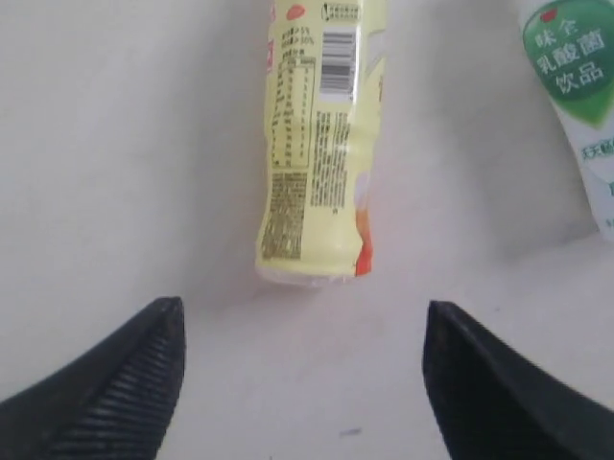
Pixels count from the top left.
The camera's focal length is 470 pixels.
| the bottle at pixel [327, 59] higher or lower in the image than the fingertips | higher |
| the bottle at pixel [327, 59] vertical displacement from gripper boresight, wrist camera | up by 2.3 in |
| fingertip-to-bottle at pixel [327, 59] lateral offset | right by 0.4 in |
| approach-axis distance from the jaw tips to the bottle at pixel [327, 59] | 5.7 in |
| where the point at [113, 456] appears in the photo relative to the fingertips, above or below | below |
